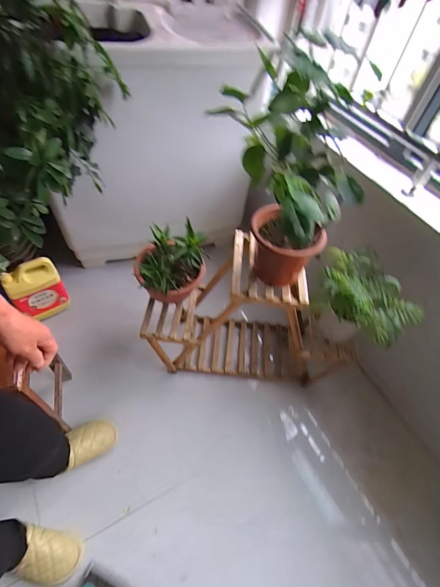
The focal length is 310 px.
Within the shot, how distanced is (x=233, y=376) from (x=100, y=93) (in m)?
1.04

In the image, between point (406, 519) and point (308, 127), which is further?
point (406, 519)

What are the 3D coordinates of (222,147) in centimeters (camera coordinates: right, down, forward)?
(0.8, -50.5, 107.8)

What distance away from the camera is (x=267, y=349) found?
1473 millimetres

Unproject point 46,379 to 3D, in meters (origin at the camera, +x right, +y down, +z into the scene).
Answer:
(-0.624, 0.309, 1.122)

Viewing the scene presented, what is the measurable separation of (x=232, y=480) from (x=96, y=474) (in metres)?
0.44

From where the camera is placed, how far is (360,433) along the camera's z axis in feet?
4.11

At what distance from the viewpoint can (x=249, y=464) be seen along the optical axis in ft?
3.50

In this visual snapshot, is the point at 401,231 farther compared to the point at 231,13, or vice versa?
the point at 231,13

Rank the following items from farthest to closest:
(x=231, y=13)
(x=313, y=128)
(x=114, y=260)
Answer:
(x=114, y=260) > (x=231, y=13) > (x=313, y=128)

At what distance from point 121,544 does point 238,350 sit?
735mm

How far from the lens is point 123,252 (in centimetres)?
145.1

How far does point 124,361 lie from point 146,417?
234 millimetres

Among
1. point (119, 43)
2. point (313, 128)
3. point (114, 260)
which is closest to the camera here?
point (313, 128)

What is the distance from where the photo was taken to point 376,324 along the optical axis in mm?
875

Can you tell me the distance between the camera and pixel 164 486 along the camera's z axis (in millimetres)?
1001

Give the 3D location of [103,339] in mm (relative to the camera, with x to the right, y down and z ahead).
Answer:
(-482, 191, 1294)

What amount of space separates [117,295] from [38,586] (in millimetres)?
998

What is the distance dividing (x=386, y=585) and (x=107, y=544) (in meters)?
1.28

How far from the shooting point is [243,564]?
909 millimetres

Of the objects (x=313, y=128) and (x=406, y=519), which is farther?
(x=406, y=519)

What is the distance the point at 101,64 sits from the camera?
2.785 feet

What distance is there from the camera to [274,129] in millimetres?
689
